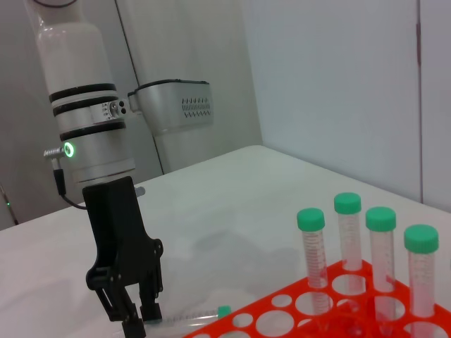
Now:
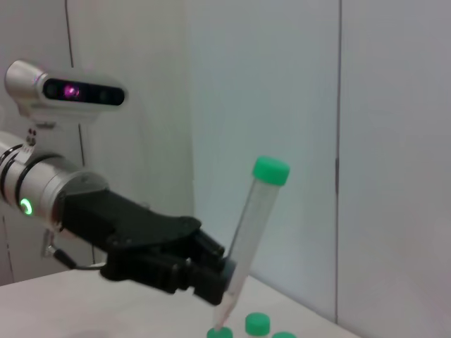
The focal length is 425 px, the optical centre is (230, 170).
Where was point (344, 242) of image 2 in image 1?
[429, 118]
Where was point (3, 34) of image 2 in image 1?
out of view
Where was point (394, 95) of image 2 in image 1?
out of view
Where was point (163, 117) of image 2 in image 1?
[212, 18]
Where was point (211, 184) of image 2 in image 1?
[273, 80]
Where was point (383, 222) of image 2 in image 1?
out of view
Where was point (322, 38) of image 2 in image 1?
out of view
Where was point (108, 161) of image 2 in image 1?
[164, 76]
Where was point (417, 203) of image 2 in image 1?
out of view
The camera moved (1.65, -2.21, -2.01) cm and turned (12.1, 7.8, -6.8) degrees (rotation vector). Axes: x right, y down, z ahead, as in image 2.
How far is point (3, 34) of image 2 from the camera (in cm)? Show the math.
In image 1: out of view, so can't triangulate
Estimated depth: about 179.0 cm
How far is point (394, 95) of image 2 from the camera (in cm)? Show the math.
In image 1: out of view, so can't triangulate
Estimated depth: about 48.3 cm
